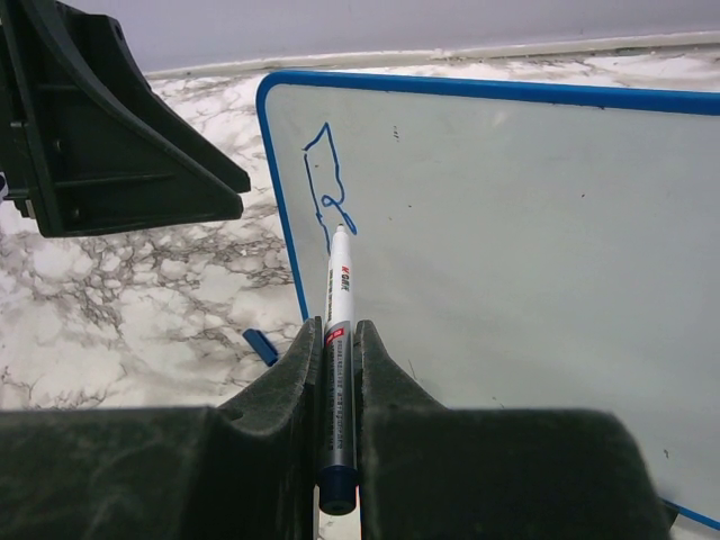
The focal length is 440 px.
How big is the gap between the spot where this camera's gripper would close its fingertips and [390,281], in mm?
107

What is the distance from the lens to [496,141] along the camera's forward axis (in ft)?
0.574

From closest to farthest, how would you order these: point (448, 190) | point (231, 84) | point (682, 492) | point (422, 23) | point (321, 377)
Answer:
point (321, 377)
point (448, 190)
point (682, 492)
point (422, 23)
point (231, 84)

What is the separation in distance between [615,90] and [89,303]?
1.689 ft

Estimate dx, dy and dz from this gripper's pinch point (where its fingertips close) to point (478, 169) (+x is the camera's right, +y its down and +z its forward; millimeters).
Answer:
(54, -63, 37)

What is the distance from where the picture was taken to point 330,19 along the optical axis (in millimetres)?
590

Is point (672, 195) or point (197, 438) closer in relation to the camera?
point (197, 438)

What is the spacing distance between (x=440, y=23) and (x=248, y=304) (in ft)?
1.381

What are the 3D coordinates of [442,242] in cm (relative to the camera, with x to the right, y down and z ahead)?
(3.9, -1.5, 21.7)

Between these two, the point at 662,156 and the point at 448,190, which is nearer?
the point at 662,156

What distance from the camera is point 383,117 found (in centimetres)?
19.7

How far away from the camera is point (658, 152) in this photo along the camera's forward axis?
14.6 centimetres

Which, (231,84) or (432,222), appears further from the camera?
(231,84)

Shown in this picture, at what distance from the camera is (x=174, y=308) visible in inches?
17.20

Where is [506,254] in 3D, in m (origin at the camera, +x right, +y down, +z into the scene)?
(0.065, -0.008, 0.201)

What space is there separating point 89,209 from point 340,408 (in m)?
0.174

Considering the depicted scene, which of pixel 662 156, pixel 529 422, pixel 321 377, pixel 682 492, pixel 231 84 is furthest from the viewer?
pixel 231 84

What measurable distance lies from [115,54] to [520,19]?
459 mm

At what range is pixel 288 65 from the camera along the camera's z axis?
2.126 ft

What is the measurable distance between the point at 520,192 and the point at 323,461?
0.136 metres

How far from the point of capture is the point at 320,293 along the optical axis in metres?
0.295

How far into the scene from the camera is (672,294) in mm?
170

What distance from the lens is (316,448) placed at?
94mm

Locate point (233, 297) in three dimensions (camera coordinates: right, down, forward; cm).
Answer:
(-12.5, 2.3, 42.5)

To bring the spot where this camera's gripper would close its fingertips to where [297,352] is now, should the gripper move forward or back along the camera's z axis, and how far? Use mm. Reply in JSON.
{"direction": "back", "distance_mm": 35}

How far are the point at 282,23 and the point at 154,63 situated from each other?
0.947 ft

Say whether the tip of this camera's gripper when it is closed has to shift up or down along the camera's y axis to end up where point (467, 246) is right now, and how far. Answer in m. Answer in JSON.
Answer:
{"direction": "up", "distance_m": 0.032}
